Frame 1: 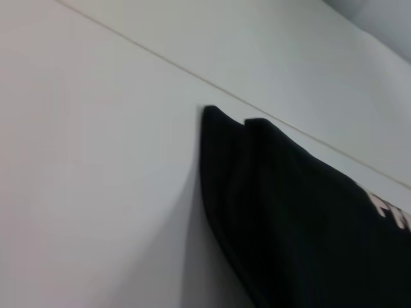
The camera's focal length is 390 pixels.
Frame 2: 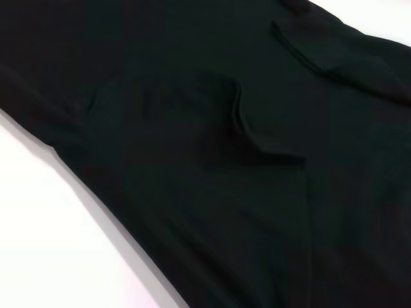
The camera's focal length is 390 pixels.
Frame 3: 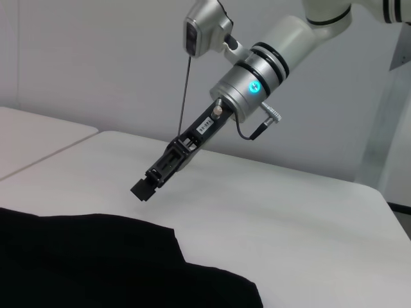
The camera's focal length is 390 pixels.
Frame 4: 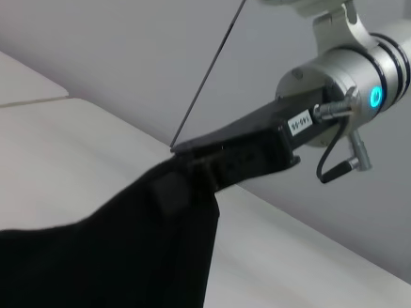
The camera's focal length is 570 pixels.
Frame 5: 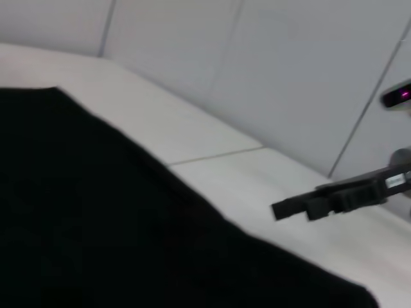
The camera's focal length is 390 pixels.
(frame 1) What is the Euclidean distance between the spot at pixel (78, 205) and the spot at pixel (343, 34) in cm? 74.0
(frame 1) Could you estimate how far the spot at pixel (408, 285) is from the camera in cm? 34.6
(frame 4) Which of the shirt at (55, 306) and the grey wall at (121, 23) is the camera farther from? grey wall
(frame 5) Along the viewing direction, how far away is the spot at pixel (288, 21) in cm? 91.2
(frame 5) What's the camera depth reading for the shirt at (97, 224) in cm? 41.1
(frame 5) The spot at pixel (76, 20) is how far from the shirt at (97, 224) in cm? 83.0
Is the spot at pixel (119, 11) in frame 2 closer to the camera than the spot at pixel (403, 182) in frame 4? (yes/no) Yes.
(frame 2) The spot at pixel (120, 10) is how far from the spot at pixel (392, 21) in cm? 38.8
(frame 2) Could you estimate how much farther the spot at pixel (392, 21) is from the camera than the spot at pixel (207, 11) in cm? 9.2
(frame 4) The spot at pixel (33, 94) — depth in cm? 76.0
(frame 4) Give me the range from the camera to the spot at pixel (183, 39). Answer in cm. 82.9
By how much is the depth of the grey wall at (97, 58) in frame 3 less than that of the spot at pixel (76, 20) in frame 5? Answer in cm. 24.8
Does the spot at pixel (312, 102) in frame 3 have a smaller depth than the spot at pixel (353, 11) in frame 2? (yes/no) No.
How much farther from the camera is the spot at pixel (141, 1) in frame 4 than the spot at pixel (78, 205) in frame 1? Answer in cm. 60.5
